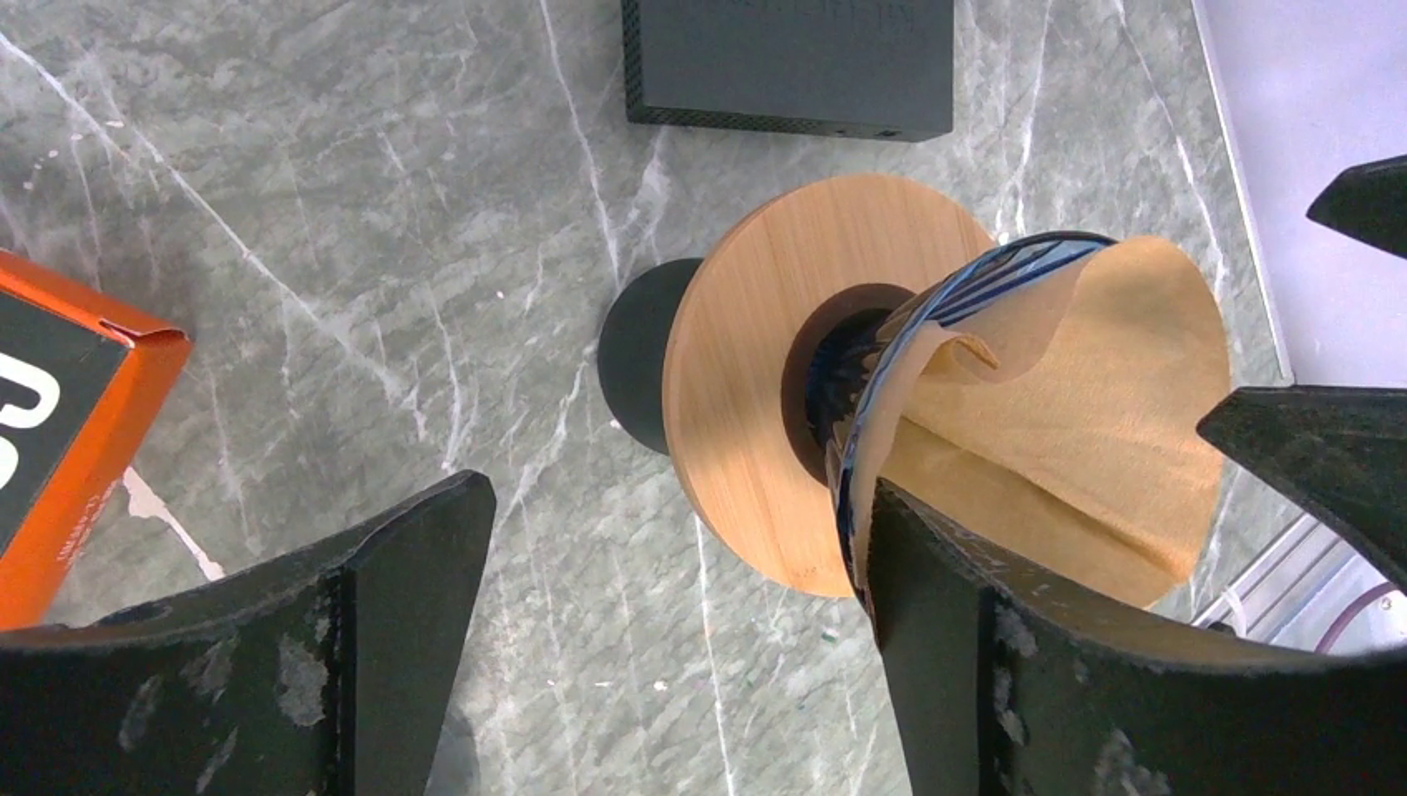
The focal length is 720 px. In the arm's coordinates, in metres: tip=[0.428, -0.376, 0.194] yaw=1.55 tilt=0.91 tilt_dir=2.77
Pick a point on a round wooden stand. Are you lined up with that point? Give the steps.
Round wooden stand: pixel (851, 241)
Spot straight below the gripper: (524, 421)
Gap right in the picture ≈ 0.062 m
Gap up in the picture ≈ 0.060 m
Picture right, in the arm's axes = (cos(yaw), sin(yaw)) = (cos(1.55), sin(1.55)) = (0.021, 1.000)
Picture up, in the arm's axes = (-sin(yaw), cos(yaw)) = (-1.000, 0.021)
Move = gap right * picture right + gap up * picture up = 0.062 * (0.021, 1.000) + 0.060 * (-1.000, 0.021) = (-0.059, 0.063) m
Target = tip + move = (0.428, -0.376) + (-0.059, 0.063) = (0.369, -0.313) m
Length of the move = sqrt((-0.059)^2 + 0.063^2) = 0.086 m
Lined up (within 0.02 m)? 0.086 >= 0.02, so no
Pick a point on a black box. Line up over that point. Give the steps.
Black box: pixel (823, 67)
Spot straight below the gripper: (524, 421)
Gap right in the picture ≈ 0.124 m
Gap up in the picture ≈ 0.159 m
Picture right, in the arm's axes = (cos(yaw), sin(yaw)) = (cos(1.55), sin(1.55)) = (0.021, 1.000)
Picture up, in the arm's axes = (-sin(yaw), cos(yaw)) = (-1.000, 0.021)
Move = gap right * picture right + gap up * picture up = 0.124 * (0.021, 1.000) + 0.159 * (-1.000, 0.021) = (-0.156, 0.127) m
Target = tip + move = (0.428, -0.376) + (-0.156, 0.127) = (0.272, -0.249) m
Length of the move = sqrt((-0.156)^2 + 0.127^2) = 0.201 m
Lined up already (within 0.02 m)? 0.201 >= 0.02, so no
